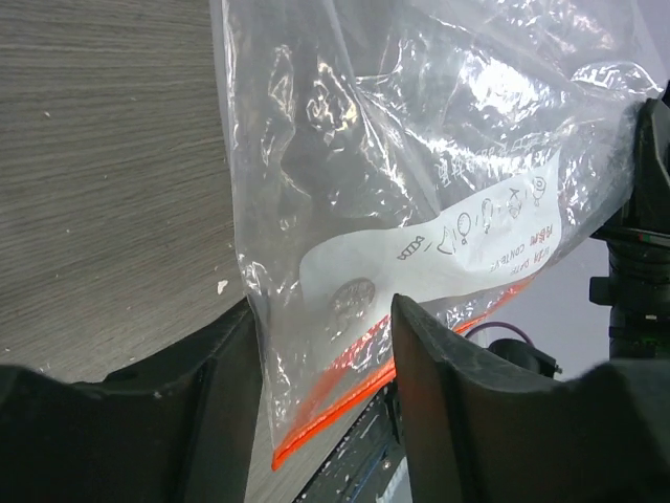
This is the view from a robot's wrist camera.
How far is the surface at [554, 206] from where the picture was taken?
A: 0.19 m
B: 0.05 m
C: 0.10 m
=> A
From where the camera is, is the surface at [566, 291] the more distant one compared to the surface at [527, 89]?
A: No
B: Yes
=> B
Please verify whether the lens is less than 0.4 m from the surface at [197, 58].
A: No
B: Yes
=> B
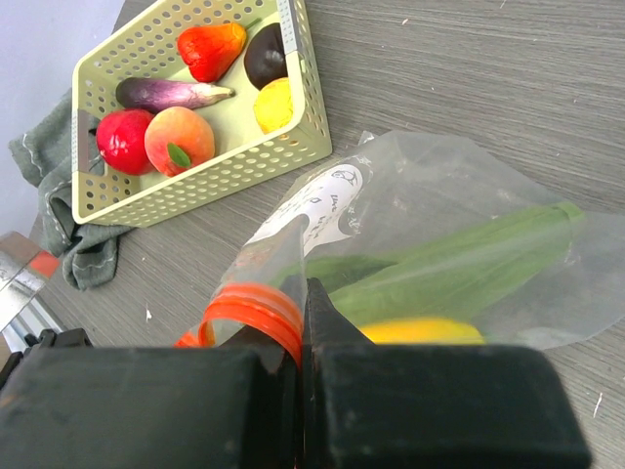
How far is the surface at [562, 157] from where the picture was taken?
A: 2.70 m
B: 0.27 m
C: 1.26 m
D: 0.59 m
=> B
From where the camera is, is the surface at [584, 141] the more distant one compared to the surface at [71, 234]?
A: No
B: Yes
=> A
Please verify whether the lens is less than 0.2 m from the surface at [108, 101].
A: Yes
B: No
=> B
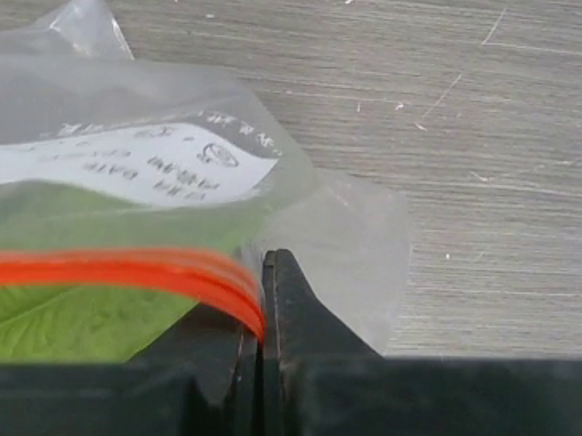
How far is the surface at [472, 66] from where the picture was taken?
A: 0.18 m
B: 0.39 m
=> B
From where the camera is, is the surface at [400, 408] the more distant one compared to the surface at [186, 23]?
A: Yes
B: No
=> B
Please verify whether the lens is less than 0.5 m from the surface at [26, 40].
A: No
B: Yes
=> B
